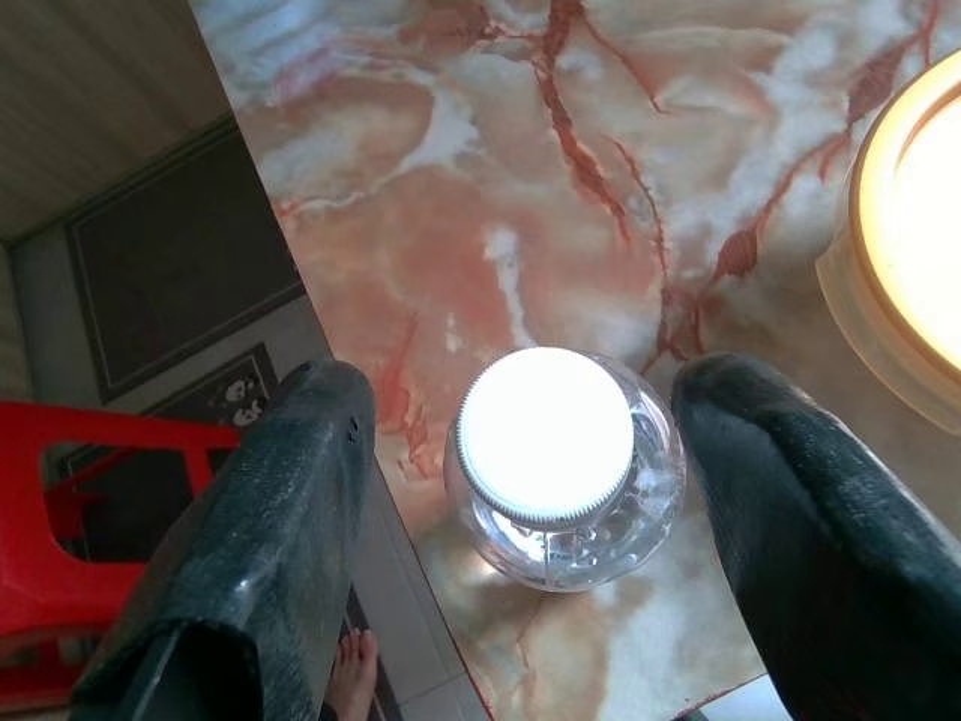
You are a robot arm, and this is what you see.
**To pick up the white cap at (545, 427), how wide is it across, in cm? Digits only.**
2.7

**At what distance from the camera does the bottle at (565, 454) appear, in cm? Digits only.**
9.1

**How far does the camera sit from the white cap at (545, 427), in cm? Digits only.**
9.3

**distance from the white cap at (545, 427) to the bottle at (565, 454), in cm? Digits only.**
0.5

